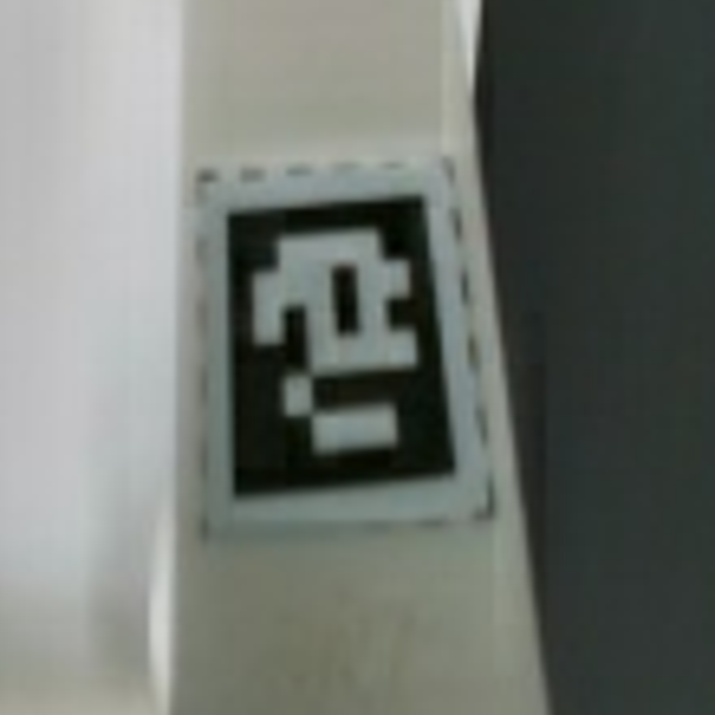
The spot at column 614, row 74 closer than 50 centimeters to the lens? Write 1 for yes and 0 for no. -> 1
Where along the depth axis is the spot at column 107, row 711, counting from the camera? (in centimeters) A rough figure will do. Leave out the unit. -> 24
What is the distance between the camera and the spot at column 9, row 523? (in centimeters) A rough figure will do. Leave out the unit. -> 24
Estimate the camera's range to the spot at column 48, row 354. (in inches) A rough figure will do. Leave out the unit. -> 9
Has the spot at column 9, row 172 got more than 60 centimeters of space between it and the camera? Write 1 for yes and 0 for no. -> 0
